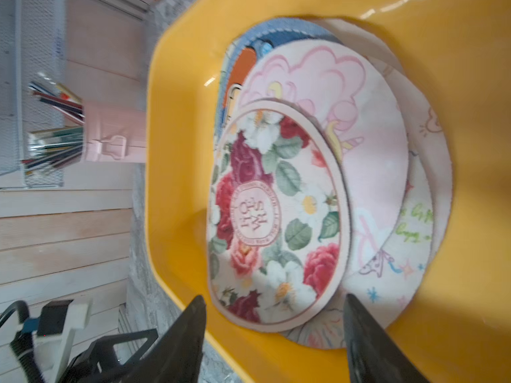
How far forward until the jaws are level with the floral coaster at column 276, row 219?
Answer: 90 millimetres.
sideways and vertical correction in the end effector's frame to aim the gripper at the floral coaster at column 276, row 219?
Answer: 2 millimetres to the left, 21 millimetres down.
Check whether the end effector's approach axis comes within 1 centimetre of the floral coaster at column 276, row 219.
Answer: no
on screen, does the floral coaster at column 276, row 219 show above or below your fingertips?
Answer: Above.
